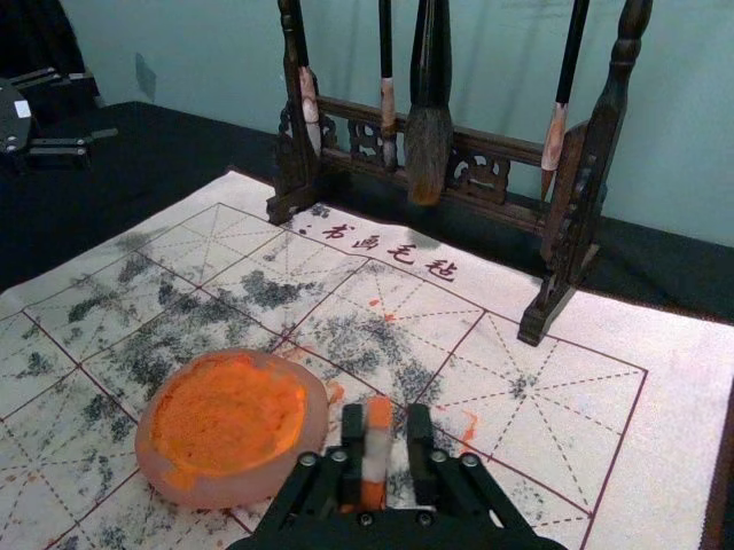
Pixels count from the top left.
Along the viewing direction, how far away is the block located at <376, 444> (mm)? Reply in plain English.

146 millimetres.

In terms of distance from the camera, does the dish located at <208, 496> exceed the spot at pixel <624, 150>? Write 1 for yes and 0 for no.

0

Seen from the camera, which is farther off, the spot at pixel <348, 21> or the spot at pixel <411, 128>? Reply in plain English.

Looks like the spot at pixel <348, 21>.

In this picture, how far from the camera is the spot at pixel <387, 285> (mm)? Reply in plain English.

Somewhere near 335 millimetres.

